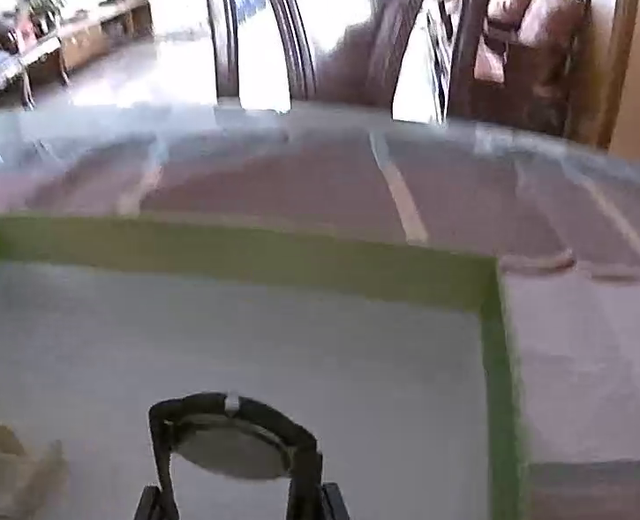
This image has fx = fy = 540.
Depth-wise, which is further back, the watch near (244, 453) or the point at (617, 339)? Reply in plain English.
The point at (617, 339) is further.
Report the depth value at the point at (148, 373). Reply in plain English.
That's 0.259 m.
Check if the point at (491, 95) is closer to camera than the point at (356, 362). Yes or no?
no
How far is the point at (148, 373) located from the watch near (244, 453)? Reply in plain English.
Approximately 0.161 m.
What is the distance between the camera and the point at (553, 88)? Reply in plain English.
It's 2.219 m away.
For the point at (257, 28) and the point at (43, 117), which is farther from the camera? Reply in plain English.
Looks like the point at (257, 28).
